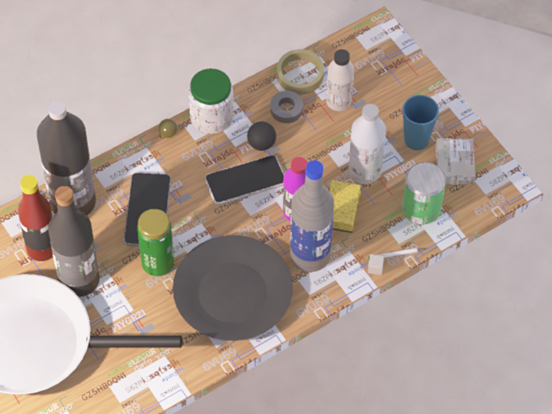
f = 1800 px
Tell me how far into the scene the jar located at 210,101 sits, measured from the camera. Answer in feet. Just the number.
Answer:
11.1
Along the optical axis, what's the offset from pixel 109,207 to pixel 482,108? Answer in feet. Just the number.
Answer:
3.4
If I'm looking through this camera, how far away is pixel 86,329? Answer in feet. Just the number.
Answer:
10.5
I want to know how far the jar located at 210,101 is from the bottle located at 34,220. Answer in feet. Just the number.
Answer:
1.4
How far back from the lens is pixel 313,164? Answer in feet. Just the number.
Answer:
10.1
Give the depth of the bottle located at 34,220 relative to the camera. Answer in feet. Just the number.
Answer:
10.5
